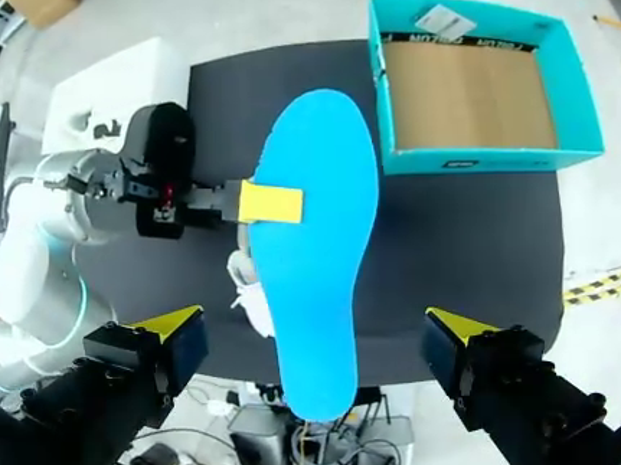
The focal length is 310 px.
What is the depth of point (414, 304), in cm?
52.0
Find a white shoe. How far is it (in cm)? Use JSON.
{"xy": [251, 298], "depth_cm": 49.3}
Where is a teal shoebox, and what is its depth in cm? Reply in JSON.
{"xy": [481, 85], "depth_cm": 52.5}
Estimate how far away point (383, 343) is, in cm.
52.1
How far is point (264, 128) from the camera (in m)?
0.587
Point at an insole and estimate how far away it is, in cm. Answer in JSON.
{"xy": [319, 153], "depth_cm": 21.0}
